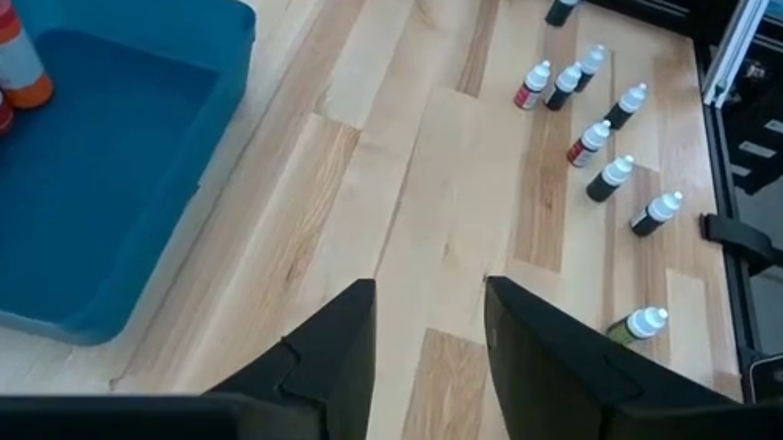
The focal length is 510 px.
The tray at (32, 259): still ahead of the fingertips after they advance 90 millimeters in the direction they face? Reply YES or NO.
YES
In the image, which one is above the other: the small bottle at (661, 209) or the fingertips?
The small bottle at (661, 209) appears above the fingertips in the image.
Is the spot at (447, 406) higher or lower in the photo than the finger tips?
In the photo, the spot at (447, 406) appears lower than the finger tips.
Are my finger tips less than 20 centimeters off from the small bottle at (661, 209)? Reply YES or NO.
NO
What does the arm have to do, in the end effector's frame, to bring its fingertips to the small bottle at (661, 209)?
It's 200 millimeters right, 74 millimeters down and 272 millimeters forward.
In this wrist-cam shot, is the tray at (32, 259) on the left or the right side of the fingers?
Should be left.
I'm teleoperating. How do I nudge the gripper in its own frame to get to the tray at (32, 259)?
Measured from the fingertips in the gripper's own frame, the tray at (32, 259) lies 231 millimeters left, 76 millimeters down and 184 millimeters forward.
